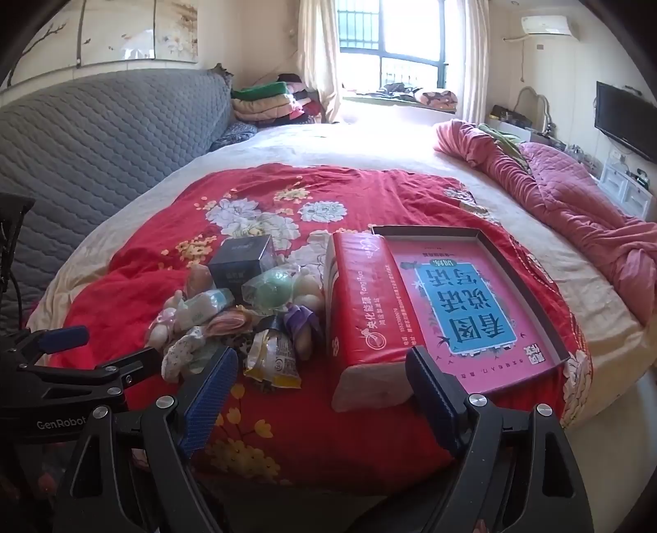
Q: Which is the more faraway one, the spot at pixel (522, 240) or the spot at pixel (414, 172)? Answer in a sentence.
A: The spot at pixel (414, 172) is the farther one.
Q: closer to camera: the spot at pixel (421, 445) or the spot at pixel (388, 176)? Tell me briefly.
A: Should be the spot at pixel (421, 445).
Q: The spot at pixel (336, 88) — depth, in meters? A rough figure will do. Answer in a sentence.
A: It's 2.07 m away.
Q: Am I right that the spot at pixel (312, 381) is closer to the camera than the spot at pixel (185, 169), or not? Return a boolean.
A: true
